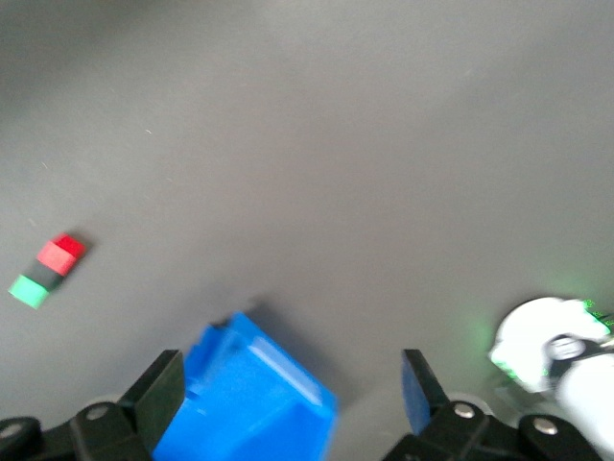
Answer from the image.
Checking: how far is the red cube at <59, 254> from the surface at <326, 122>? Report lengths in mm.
415 millimeters
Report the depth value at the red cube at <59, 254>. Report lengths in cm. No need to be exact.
51 centimeters
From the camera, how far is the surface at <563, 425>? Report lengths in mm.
93 millimeters
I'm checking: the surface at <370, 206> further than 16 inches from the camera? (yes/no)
yes
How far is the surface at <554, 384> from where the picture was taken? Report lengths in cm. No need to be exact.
58 centimeters
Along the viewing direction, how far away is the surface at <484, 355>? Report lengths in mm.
733 millimeters
